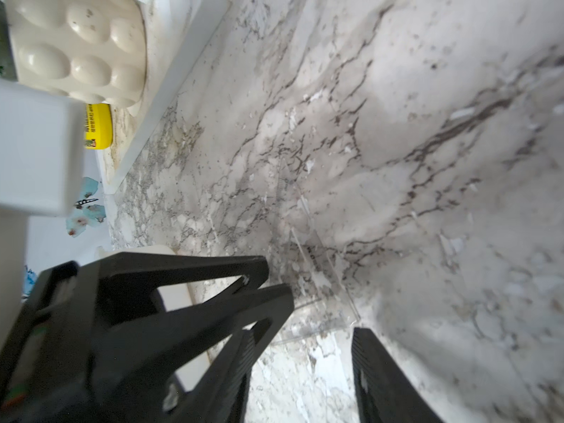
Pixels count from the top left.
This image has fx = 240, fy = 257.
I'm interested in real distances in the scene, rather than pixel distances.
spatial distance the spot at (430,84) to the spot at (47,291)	156 mm.
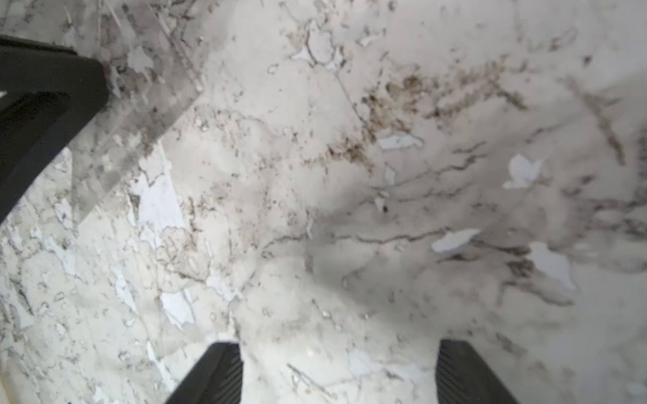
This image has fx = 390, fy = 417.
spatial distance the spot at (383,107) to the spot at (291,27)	33 mm.
